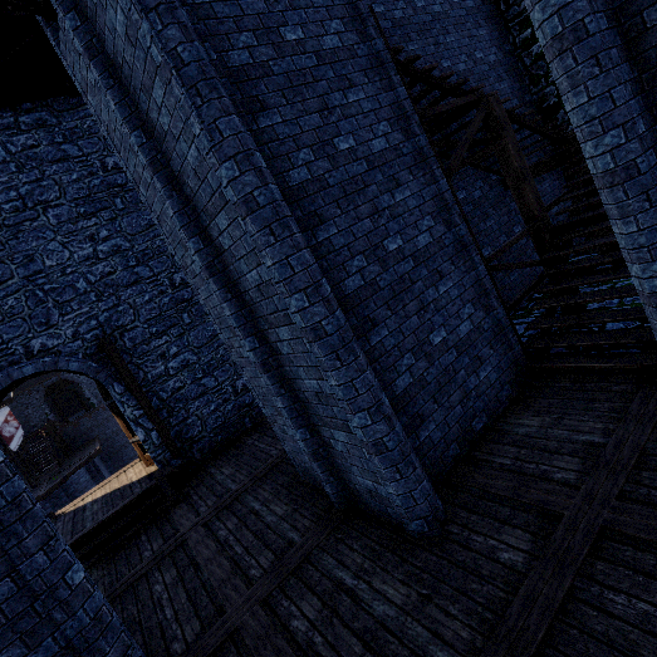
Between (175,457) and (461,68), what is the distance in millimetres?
12275

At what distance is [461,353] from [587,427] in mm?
1811

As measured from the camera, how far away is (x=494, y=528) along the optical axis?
14.8ft

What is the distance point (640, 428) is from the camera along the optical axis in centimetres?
470

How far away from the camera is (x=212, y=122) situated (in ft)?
12.8

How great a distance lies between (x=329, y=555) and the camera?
537 centimetres

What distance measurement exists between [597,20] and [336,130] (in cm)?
297

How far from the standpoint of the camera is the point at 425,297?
580 cm

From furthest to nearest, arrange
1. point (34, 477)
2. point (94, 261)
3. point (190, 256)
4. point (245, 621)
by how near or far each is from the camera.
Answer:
point (34, 477), point (94, 261), point (190, 256), point (245, 621)

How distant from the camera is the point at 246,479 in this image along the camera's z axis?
857cm

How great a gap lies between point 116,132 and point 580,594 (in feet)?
25.5

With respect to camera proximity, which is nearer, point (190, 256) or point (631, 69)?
point (631, 69)

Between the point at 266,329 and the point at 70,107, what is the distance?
30.8 feet

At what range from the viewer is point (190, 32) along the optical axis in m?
3.79

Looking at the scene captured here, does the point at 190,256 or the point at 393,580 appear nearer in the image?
the point at 393,580

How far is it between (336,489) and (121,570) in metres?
4.84

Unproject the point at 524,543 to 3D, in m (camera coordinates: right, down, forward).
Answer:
(1.99, 2.17, 4.16)

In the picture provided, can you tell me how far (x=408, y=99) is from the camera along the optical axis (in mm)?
5944

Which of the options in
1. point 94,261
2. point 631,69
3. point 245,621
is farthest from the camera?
point 94,261

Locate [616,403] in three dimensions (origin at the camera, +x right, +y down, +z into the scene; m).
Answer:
(3.78, 0.98, 5.31)

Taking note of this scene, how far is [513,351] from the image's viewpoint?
6669mm

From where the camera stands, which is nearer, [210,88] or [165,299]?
[210,88]

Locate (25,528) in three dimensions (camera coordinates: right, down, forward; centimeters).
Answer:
(-300, 197, 409)
